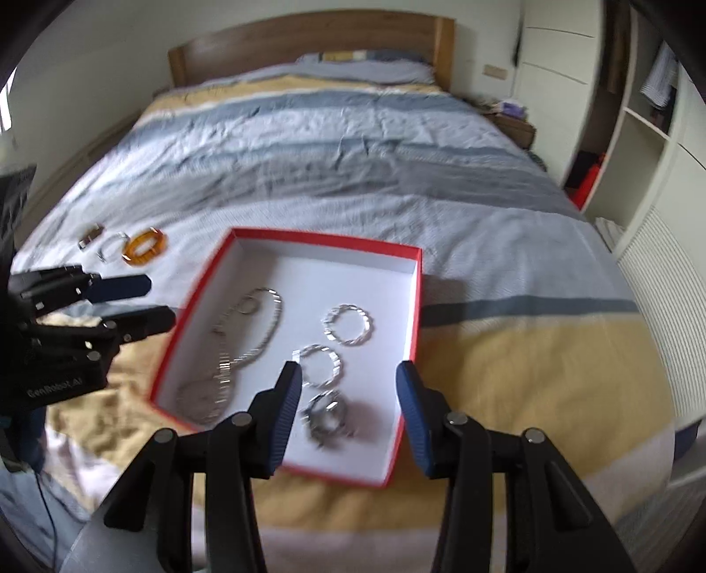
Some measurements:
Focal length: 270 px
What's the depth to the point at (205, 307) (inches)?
Approximately 9.7 in.
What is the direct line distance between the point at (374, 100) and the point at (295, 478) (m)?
Approximately 1.050 m.
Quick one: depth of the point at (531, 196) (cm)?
The depth is 38.4 cm.
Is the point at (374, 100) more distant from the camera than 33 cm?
yes
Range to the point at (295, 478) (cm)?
Its depth is about 16.7 cm.
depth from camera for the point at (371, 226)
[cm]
Its depth is about 31.9 cm.
